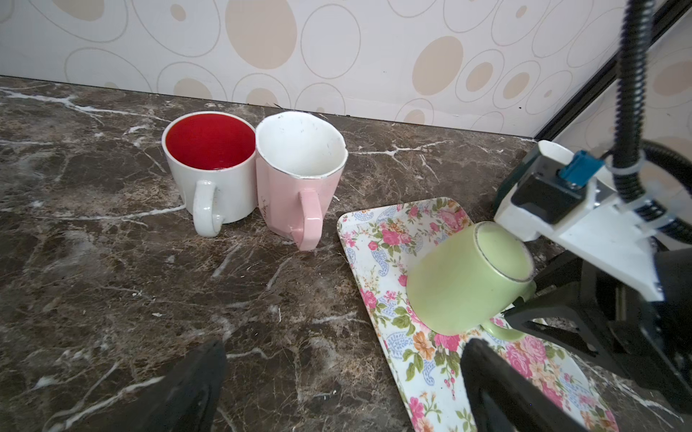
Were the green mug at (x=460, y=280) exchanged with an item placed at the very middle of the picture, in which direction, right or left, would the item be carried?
right
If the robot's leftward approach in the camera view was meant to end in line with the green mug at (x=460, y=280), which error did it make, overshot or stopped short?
overshot
